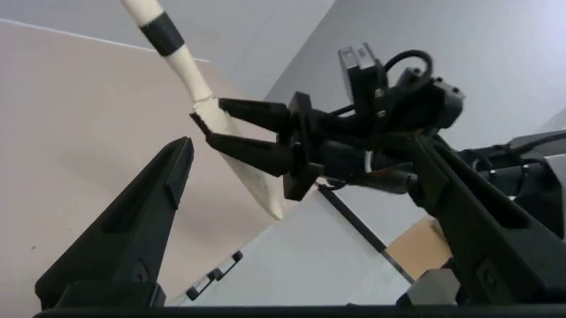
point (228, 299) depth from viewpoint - 127.2 centimeters
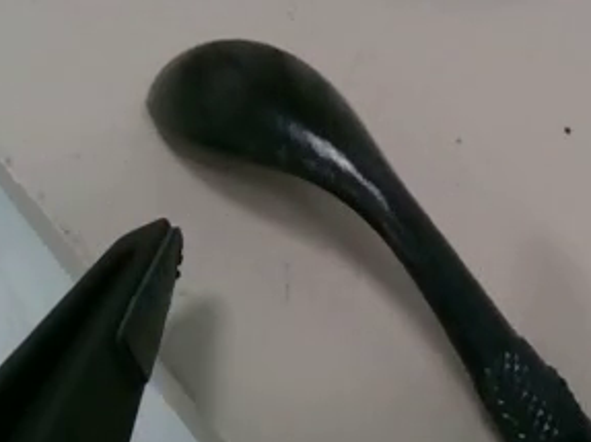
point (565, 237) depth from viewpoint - 14.1 centimeters
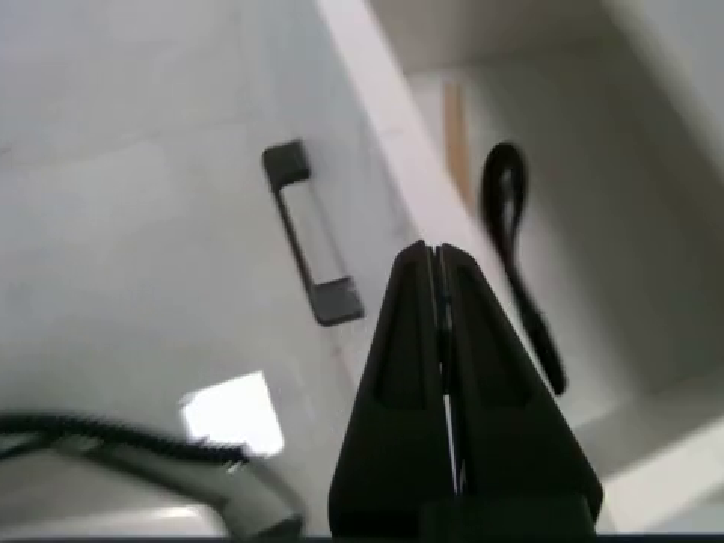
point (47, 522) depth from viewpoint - 37.6 centimeters
